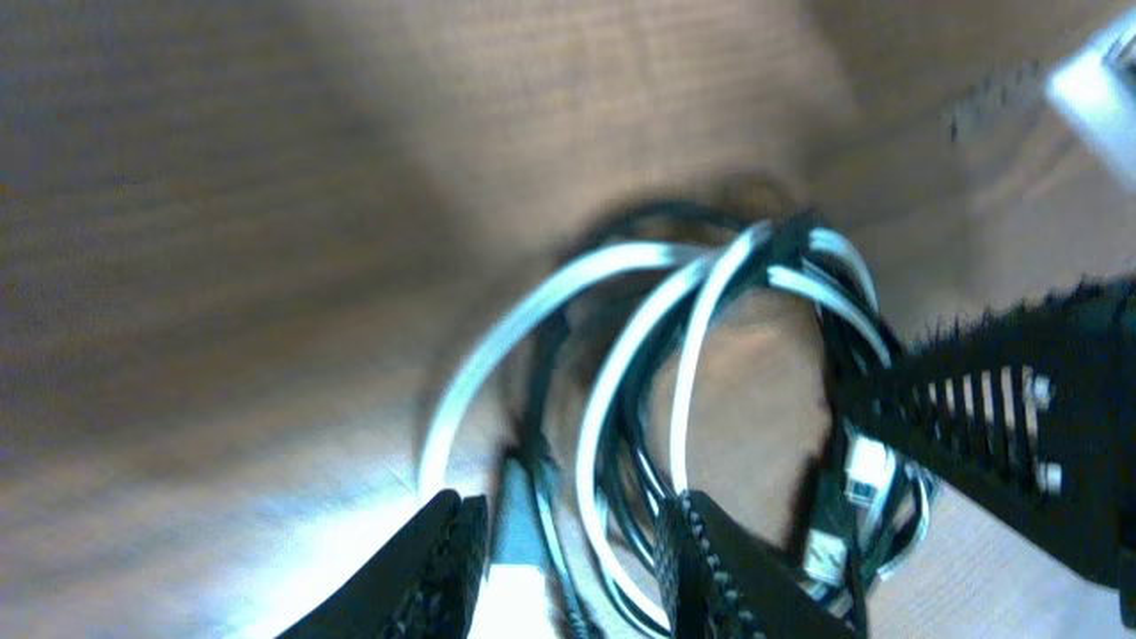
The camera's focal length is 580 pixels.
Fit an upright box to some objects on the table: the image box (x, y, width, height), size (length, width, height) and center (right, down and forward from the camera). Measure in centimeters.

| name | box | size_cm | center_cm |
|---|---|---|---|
| white cable | [669, 222, 103, 271] | [7.9, 1.7, 2.1] | [3.7, 1.0, 16.5] |

